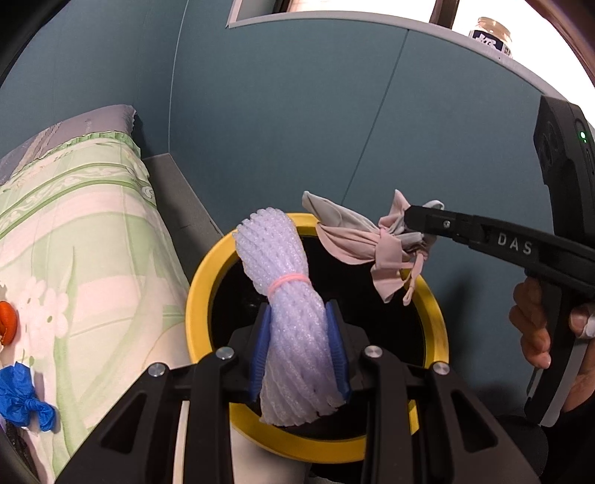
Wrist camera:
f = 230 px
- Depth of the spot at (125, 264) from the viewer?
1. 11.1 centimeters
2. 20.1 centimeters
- 2
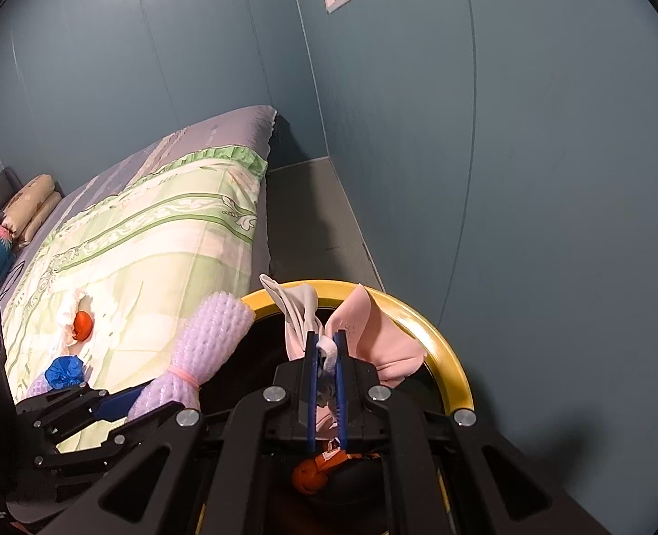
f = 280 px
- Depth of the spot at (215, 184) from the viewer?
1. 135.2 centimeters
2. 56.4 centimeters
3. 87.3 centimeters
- 2
